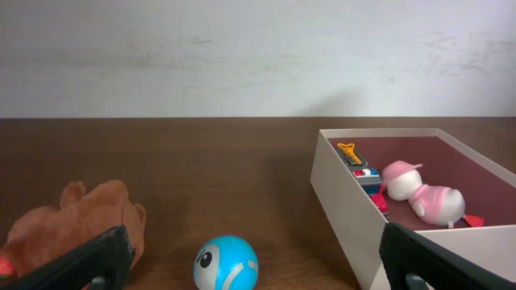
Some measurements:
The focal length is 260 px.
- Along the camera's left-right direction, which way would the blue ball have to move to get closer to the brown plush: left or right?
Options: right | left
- left
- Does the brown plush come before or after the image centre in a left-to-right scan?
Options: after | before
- before
